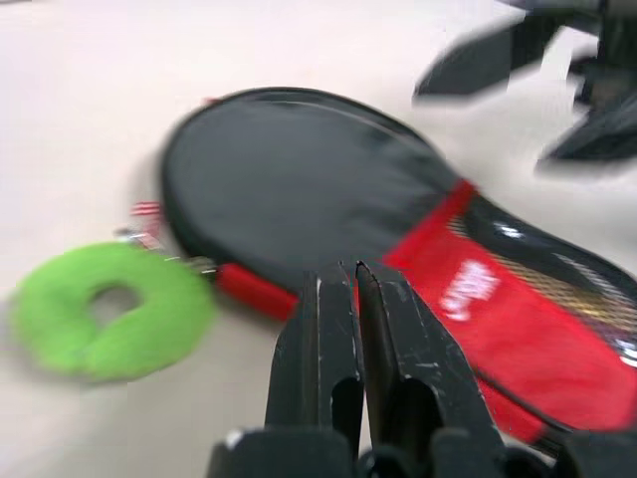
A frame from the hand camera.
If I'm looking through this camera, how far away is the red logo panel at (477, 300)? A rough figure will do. 7 in
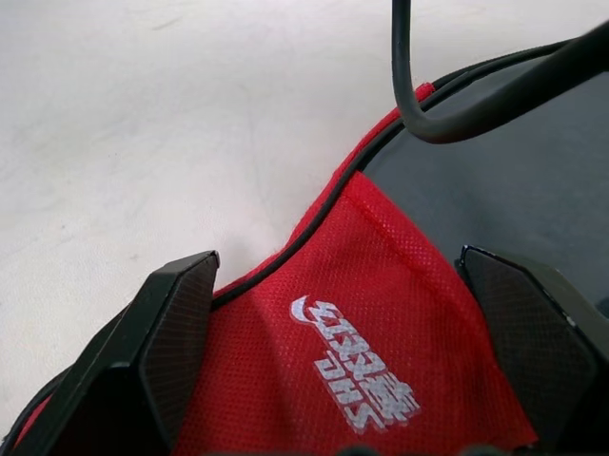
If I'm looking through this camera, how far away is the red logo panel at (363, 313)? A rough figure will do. 4 in
